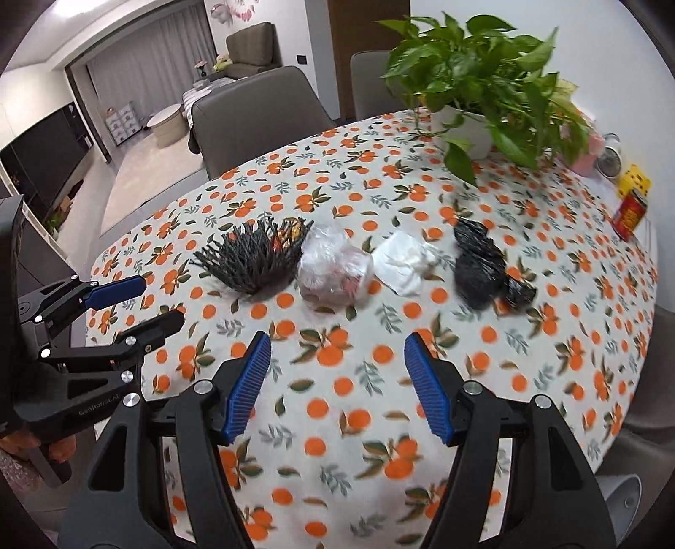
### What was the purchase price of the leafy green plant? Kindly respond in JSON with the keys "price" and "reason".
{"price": null, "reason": "The purchase price cannot be determined from the photograph."}

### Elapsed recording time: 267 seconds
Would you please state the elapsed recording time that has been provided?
The elapsed recording time is 267 seconds.

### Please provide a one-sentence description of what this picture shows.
Black gripper jaws with blue pads extend over a table covered with a fruit-patterned cloth, on which crumpled items and a leafy potted plant rest, with a living area visible in the background.

### i need the depth for point (201, 86)
Report lengths in centimetres. Roughly is fine. Say it as you would aloud.
Two hundred sixty-nine centimetres

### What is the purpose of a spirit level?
A spirit level is used to determine whether a surface is horizontal or vertical.

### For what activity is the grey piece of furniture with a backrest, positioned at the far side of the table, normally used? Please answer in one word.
Sitting

### How much farther than the white tissue @ (403, 262) is point (488, 173) from the camera (centimetres)? Roughly is fine. Say it as you would aloud.
Twelve centimetres

### Estimate the real-world distance between point (317, 192) and point (464, 149). Report lengths in centimetres. Roughly is fine. Say it as you would aloud.
Twenty-three centimetres

